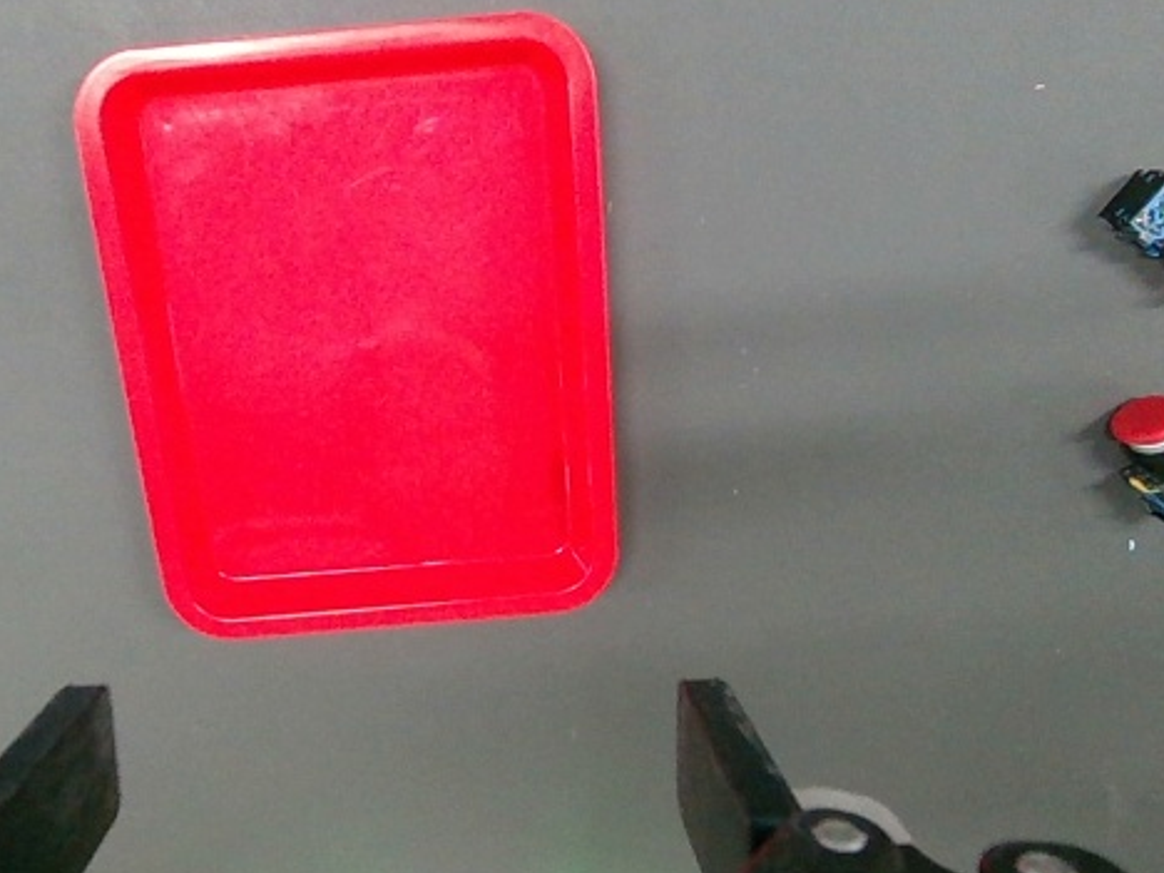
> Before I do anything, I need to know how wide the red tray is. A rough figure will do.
It measures about 268 mm.
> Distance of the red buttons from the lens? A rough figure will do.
Roughly 550 mm.
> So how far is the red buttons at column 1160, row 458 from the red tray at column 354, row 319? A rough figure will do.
It's about 470 mm.
